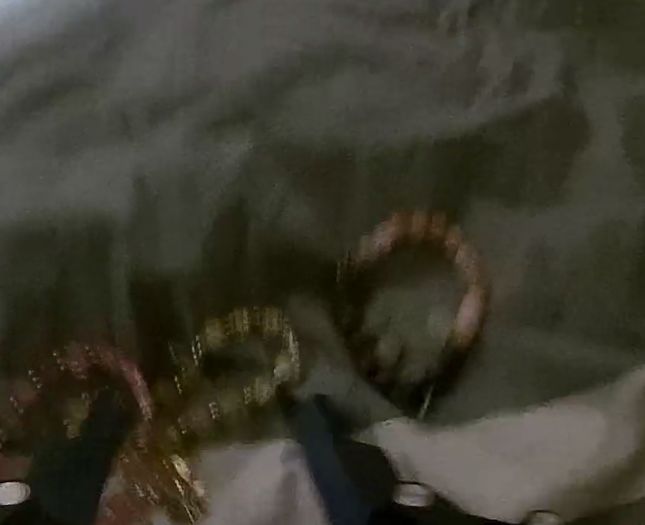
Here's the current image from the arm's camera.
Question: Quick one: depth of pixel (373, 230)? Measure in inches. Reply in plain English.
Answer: The camera is separated from pixel (373, 230) by 6.7 inches.

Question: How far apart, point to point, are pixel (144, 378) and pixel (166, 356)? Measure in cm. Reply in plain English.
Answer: The vector from pixel (144, 378) to pixel (166, 356) has a length of 1.0 centimetres.

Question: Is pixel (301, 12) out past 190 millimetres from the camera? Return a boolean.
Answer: True

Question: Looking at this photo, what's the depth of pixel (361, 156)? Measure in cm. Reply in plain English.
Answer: Looking through the camera, pixel (361, 156) is about 17.9 centimetres away.

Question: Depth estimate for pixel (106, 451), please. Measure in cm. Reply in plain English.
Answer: Pixel (106, 451) appears at a camera distance of 8.5 centimetres.

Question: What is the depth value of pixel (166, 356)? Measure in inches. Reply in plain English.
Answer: Seen from the camera, pixel (166, 356) lies at a depth of 5.3 inches.

